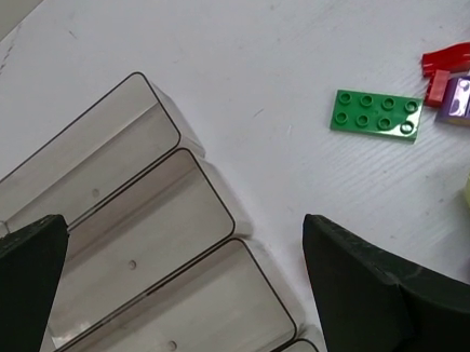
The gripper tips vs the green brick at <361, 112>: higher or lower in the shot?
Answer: lower
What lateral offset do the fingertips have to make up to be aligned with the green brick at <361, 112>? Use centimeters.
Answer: right 13.4 centimeters
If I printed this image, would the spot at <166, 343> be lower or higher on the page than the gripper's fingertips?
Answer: lower
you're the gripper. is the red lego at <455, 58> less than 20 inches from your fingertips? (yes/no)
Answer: yes
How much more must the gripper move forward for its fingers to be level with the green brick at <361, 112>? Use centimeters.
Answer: around 16.5 centimeters
